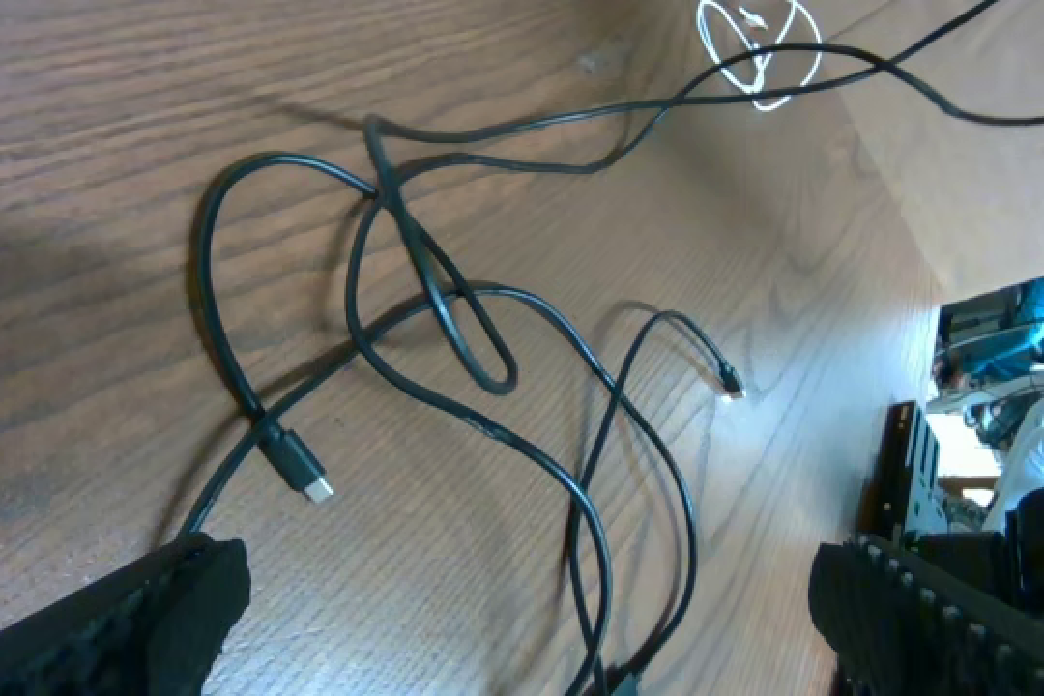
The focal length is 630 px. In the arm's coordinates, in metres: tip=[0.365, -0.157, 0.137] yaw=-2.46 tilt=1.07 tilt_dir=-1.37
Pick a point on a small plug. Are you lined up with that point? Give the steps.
Small plug: at (290, 457)
Spot straight below the gripper: (230, 602)
Error right in the image: about 0.010 m
Error up in the image: about 0.047 m
Image right, in the arm's axes = (cos(yaw), sin(yaw)) = (cos(-2.46), sin(-2.46)) = (-0.777, -0.630)
Image up, in the arm's axes = (-sin(yaw), cos(yaw)) = (0.630, -0.777)
Move = error right * image right + error up * image up = 0.010 * (-0.777, -0.630) + 0.047 * (0.630, -0.777) = (0.022, -0.043) m
Target = tip + move = (0.365, -0.157) + (0.022, -0.043) = (0.387, -0.200) m
Length of the move = sqrt(0.022^2 + (-0.043)^2) = 0.048 m
Lined up (within 0.02 m)? 0.048 >= 0.02, so no
